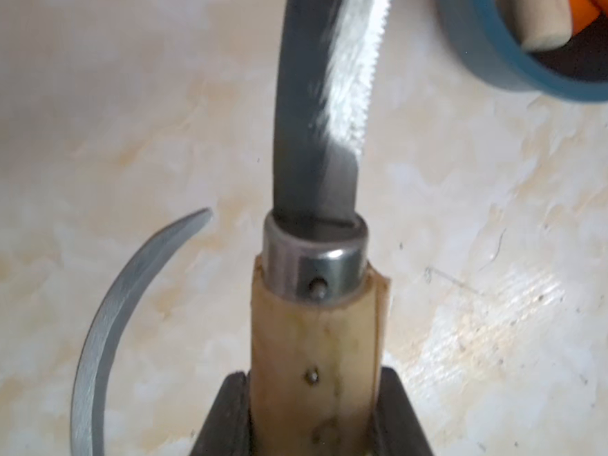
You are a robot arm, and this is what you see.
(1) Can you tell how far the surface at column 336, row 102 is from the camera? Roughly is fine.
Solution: 6 cm
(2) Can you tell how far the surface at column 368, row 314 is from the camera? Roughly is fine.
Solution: 7 cm
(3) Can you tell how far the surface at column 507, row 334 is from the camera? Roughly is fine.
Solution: 26 cm
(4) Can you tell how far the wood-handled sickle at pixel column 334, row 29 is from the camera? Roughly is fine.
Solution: 5 cm
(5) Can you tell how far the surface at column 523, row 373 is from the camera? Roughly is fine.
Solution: 27 cm
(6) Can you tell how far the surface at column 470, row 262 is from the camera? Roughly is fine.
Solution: 26 cm
